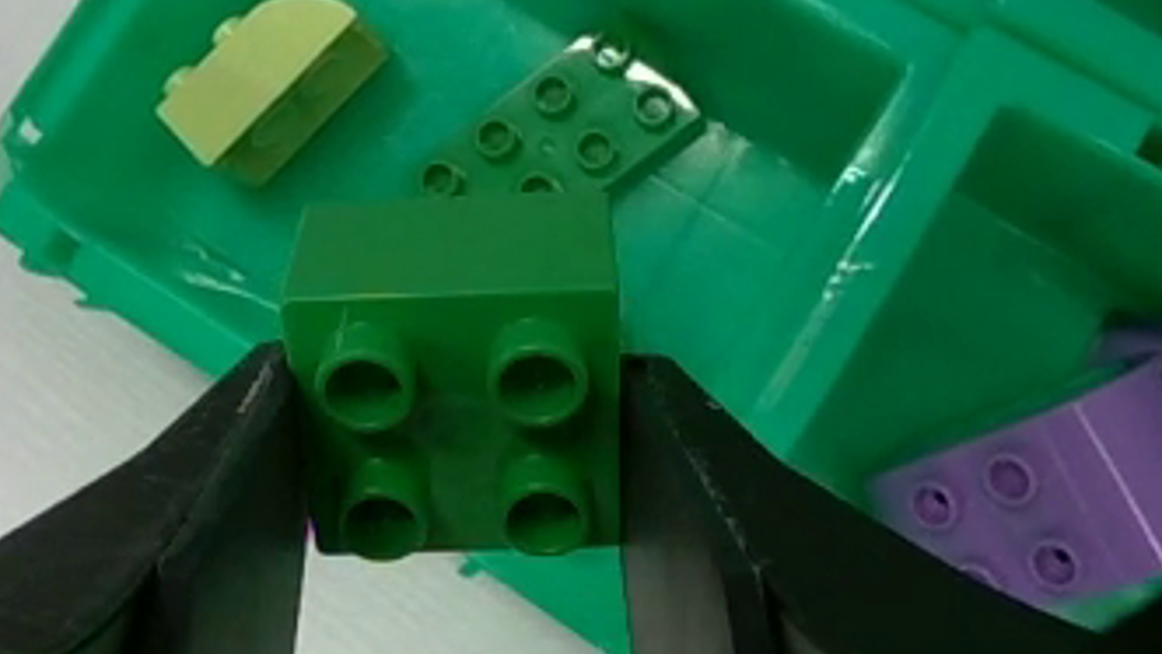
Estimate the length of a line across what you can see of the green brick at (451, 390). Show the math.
Actual size: about 3.8 cm
Opposite edges: (447, 199), (455, 546)
Size in pixels = sqrt((455 - 447)^2 + (546 - 199)^2) = 347 px
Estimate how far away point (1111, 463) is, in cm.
23.4
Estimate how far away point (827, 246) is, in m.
0.226
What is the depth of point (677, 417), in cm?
11.8
